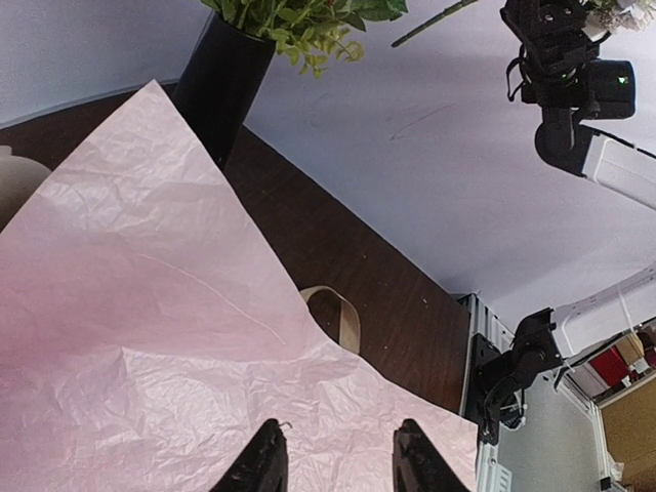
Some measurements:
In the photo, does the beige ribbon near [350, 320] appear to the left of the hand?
no
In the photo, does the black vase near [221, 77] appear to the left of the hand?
yes
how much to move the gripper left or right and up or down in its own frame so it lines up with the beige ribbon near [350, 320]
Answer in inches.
right 0.5 inches / down 6.1 inches
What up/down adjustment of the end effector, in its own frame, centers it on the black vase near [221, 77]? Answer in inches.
up 4.9 inches
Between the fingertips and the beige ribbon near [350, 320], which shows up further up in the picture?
the beige ribbon near [350, 320]
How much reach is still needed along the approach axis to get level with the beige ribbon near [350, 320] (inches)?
about 11.1 inches
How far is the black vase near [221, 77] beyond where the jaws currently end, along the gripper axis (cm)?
about 26.8 centimetres
